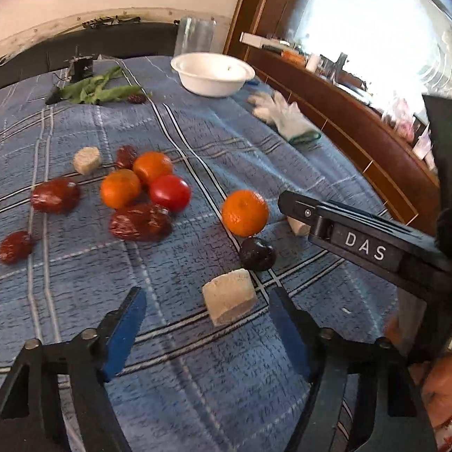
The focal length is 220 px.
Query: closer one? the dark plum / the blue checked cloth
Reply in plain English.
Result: That's the dark plum.
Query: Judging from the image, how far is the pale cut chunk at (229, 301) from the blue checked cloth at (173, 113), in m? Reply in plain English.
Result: It comes to 0.227 m.
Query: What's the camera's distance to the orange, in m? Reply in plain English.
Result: The depth is 0.151 m.
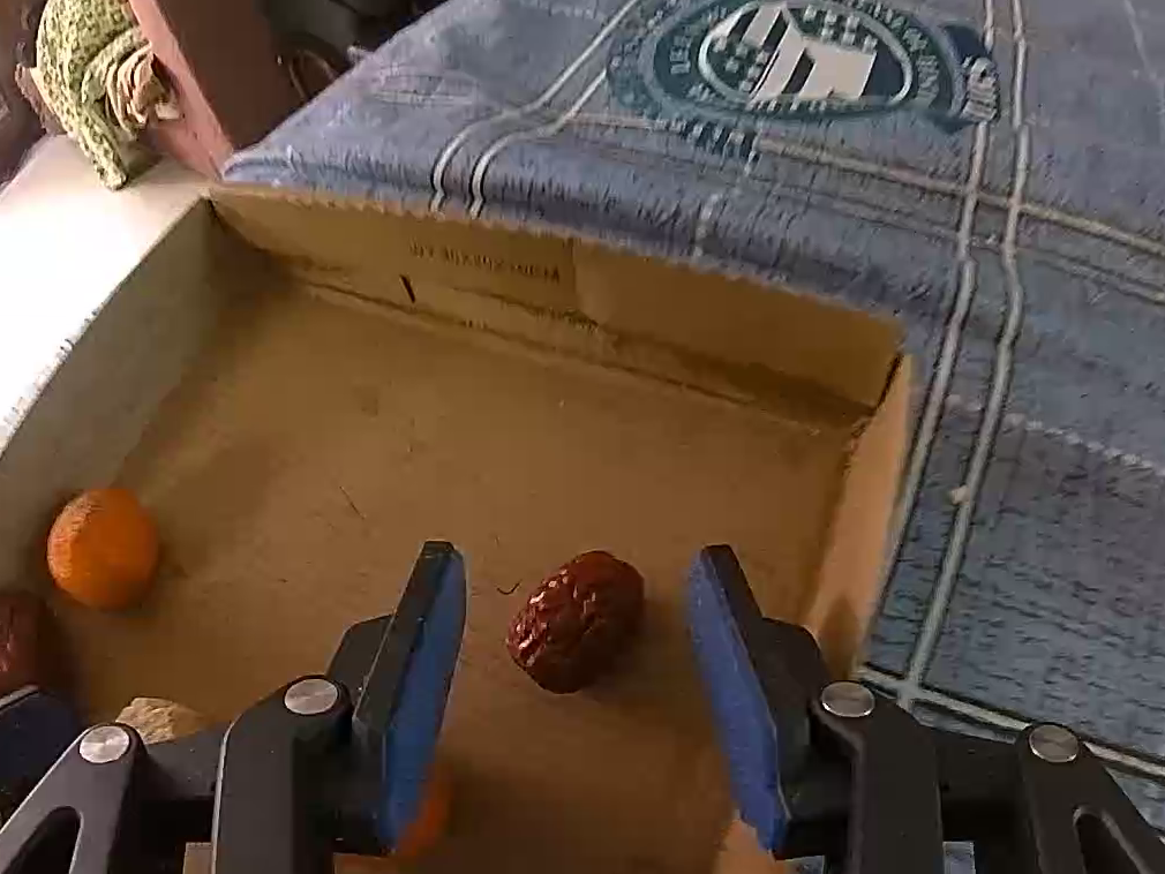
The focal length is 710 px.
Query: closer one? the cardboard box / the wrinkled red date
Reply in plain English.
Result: That's the wrinkled red date.
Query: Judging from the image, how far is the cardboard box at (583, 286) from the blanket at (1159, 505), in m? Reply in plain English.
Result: It comes to 0.154 m.
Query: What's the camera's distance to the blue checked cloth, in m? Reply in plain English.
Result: The depth is 0.142 m.
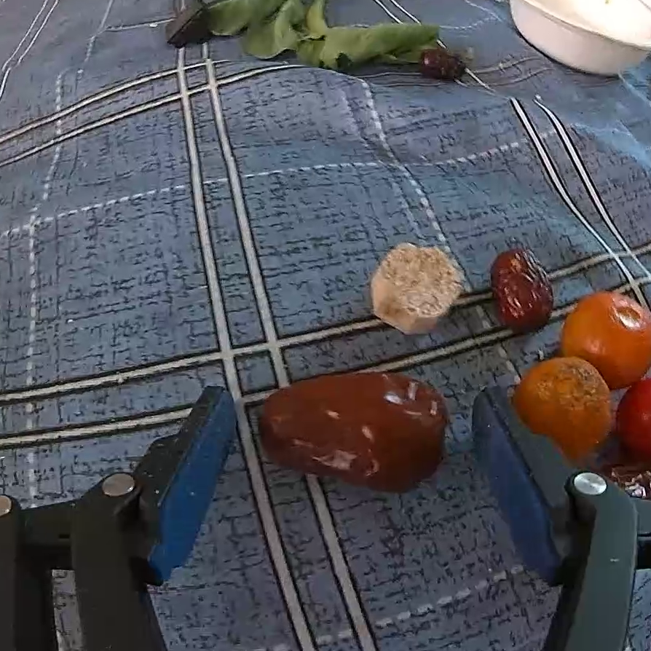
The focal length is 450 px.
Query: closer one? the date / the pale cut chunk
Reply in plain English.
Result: That's the pale cut chunk.
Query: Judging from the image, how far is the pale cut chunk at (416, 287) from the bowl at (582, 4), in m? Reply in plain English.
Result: It comes to 0.338 m.
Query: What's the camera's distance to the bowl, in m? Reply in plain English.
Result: The depth is 0.297 m.
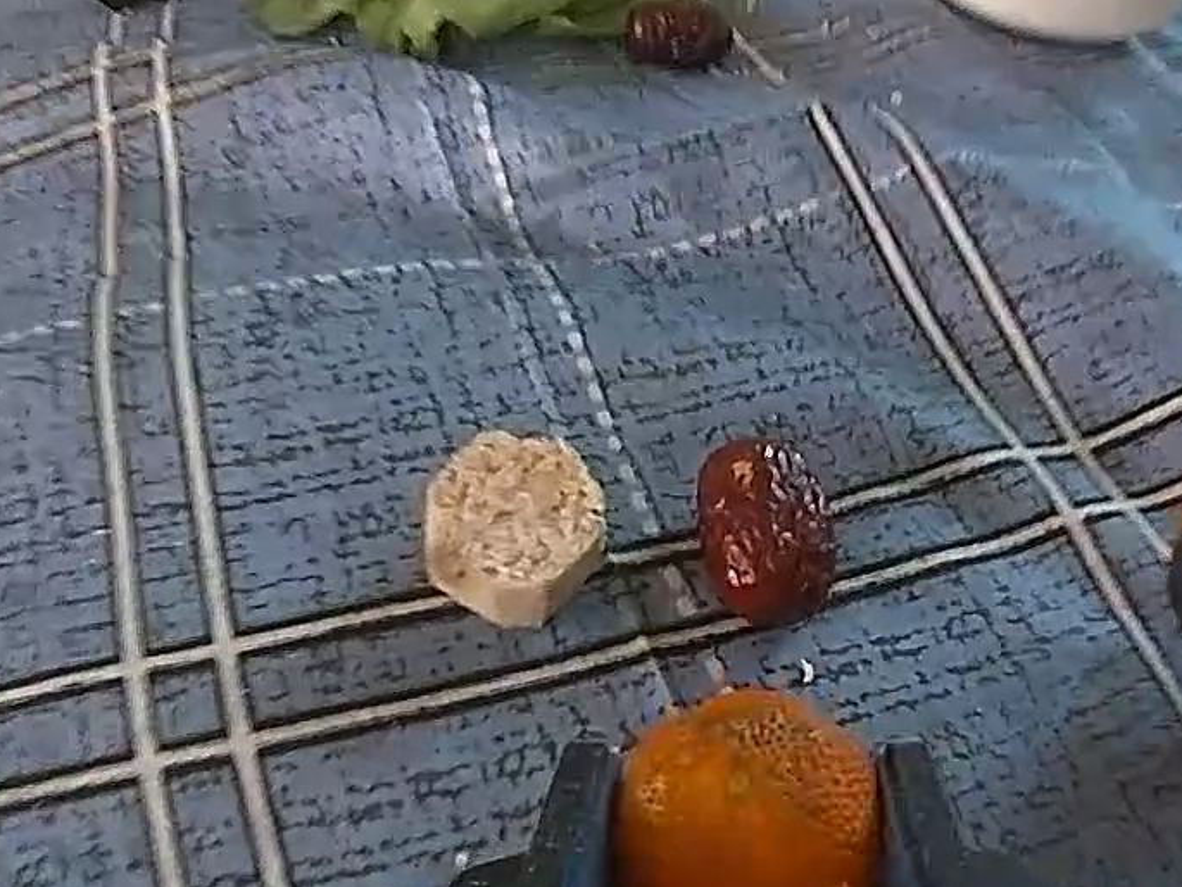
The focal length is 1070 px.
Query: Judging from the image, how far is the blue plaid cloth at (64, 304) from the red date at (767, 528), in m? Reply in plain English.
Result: It comes to 0.140 m.
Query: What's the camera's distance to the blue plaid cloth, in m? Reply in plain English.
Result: The depth is 0.171 m.
